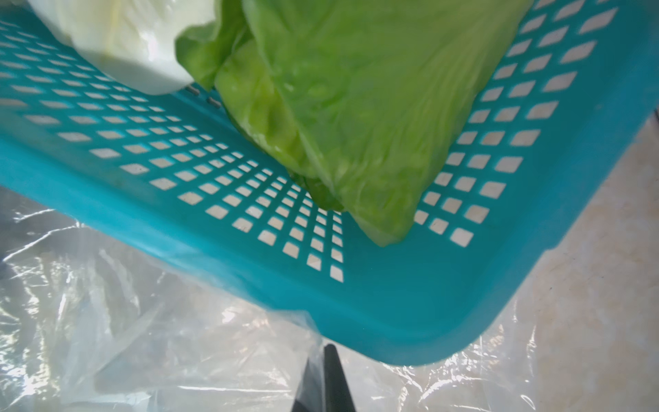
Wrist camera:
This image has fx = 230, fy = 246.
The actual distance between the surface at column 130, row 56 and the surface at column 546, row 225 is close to 17.1 cm.
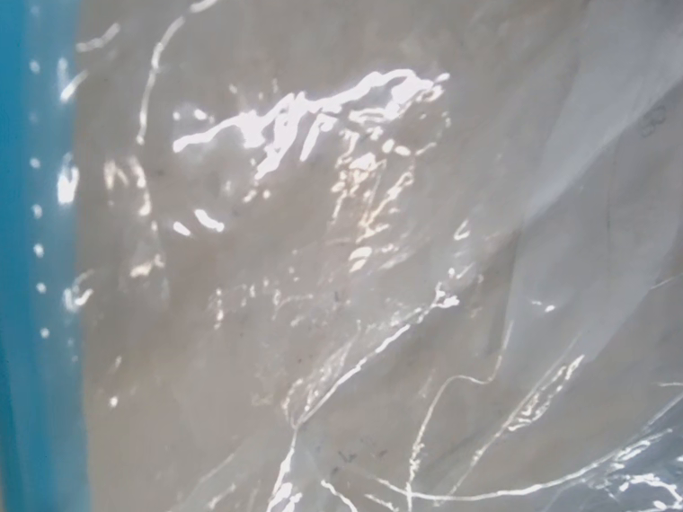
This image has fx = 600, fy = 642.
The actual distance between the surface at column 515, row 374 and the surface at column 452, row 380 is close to 2.6 cm.
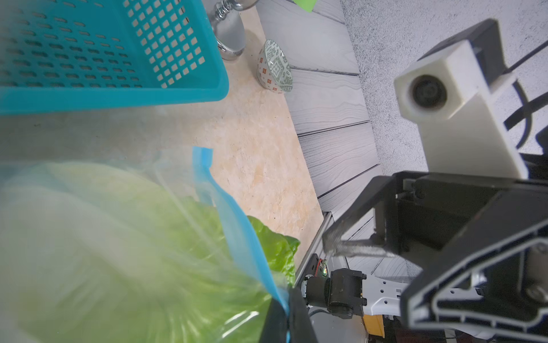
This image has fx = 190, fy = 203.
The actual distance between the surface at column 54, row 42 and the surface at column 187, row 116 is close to 13.4 cm.
